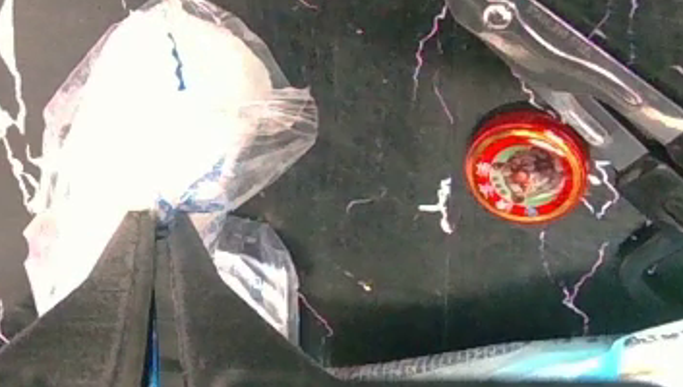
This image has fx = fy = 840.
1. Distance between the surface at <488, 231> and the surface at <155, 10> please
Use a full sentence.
The distance separating the surface at <488, 231> and the surface at <155, 10> is roughly 116 mm.
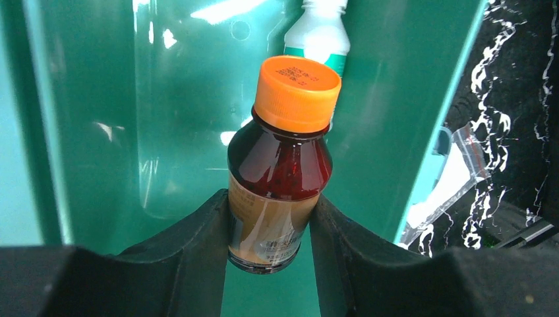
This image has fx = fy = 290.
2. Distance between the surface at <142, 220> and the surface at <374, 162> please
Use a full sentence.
The distance separating the surface at <142, 220> and the surface at <374, 162> is roughly 183 mm.
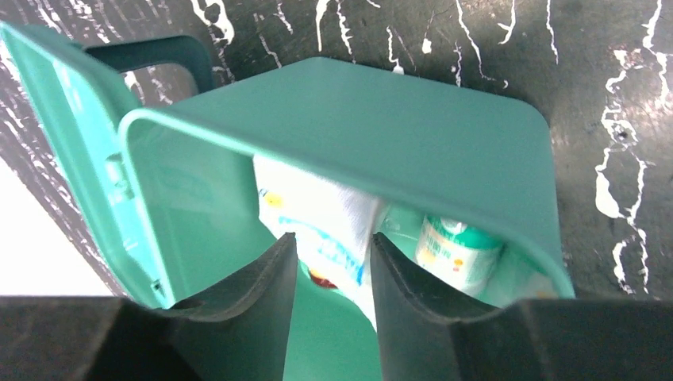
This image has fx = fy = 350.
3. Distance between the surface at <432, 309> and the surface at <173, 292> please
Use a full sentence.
The distance separating the surface at <432, 309> and the surface at <173, 292> is roughly 156 mm.
